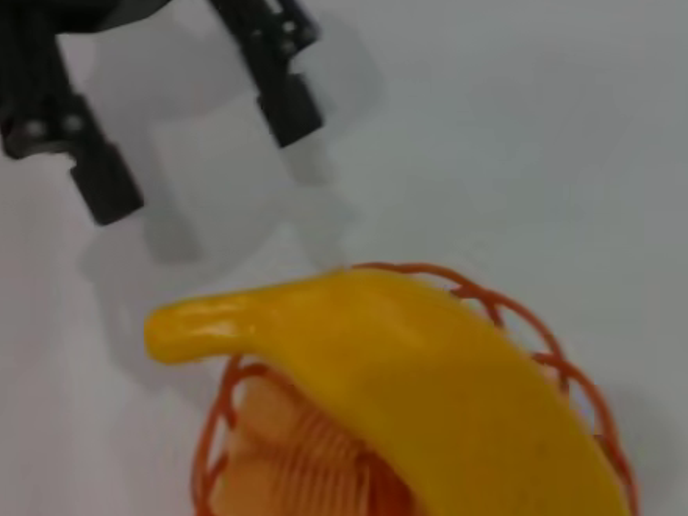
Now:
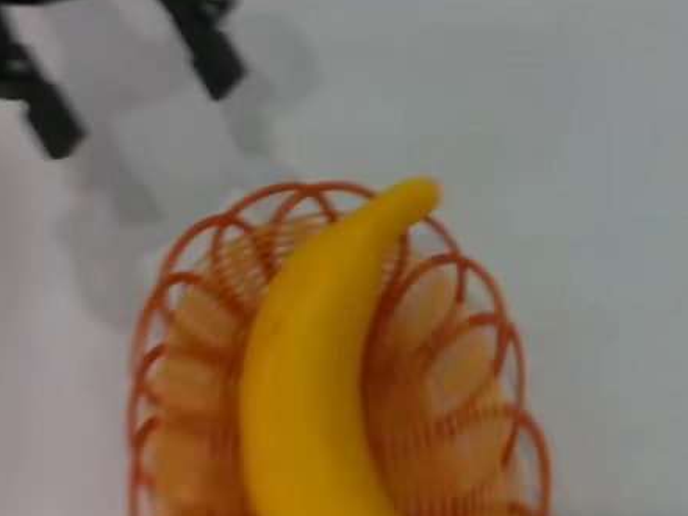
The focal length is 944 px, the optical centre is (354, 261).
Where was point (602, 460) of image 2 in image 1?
out of view
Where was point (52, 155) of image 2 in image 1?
[96, 219]
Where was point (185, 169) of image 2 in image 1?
[230, 198]
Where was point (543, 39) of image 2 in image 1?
[632, 64]
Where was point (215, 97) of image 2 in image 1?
[282, 144]
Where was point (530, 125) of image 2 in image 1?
[614, 168]
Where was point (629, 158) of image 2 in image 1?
out of view
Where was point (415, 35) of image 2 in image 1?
[490, 49]
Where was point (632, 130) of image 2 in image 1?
out of view
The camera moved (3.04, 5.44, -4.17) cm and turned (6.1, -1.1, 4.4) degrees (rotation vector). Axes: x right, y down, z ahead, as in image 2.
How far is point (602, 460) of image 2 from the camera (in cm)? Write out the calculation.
Same point in image 1: out of view, so can't triangulate
Estimated depth ≈ 33.3 cm
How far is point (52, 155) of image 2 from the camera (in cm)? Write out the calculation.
Same point in image 1: (96, 219)
Lens distortion: small
Without the rotation = (96, 219) rotated by (-6.1, 1.1, -4.4) degrees = (116, 339)
Disparity in y = 339 − 155 = 184 px
Pixels from centre = 339 − 261 = 78 px
Depth = (focal length × move down − pixels from centre × move ahead) / disparity = (944 × 5.44 − 78 × (-4.17)) / 184 = (5135.36 − (-325.26)) / 184 = 5460.62 / 184 = 29.7 cm
